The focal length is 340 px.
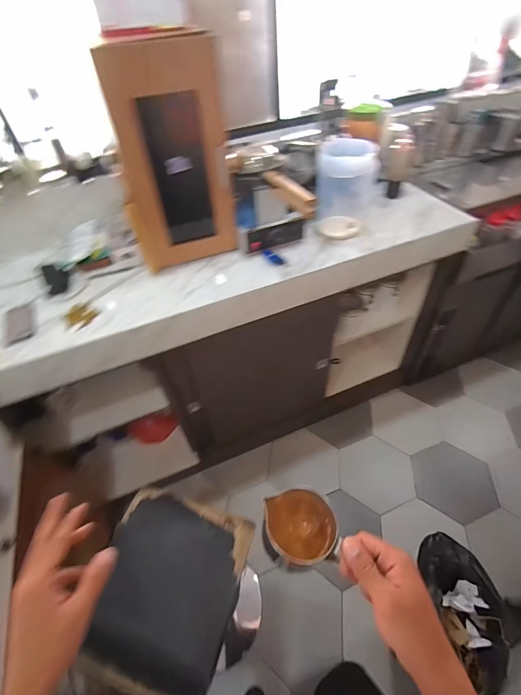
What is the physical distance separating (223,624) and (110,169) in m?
1.342

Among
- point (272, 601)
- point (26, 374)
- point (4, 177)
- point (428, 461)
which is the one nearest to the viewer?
point (26, 374)

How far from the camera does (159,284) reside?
40.12 inches

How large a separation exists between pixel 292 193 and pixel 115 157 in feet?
2.277

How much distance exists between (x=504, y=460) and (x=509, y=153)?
1.370 meters

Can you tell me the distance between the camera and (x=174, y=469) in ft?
5.025

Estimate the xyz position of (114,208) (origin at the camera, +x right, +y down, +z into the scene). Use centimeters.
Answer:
(-50.9, -48.6, 117.3)

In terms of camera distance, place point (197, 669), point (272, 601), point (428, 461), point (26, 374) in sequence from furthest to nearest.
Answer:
1. point (428, 461)
2. point (272, 601)
3. point (26, 374)
4. point (197, 669)

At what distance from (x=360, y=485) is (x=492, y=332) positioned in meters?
1.112

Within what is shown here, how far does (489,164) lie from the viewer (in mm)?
1551

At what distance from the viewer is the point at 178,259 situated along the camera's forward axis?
106.1cm

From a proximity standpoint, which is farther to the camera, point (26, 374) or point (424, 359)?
point (424, 359)

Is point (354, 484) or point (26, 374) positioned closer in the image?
point (26, 374)

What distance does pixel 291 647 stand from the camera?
3.770ft

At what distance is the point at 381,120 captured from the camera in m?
1.164

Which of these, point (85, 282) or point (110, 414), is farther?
point (110, 414)

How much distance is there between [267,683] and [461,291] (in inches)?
62.33

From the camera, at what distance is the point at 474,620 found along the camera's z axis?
0.935 metres

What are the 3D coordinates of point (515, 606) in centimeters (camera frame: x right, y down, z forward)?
(85.3, 86.8, 112.7)

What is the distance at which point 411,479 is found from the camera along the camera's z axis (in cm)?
143.3

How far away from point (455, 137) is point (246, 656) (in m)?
2.161

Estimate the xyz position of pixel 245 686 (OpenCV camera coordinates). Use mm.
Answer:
(-48, 1112, 1102)

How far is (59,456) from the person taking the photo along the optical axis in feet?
4.549
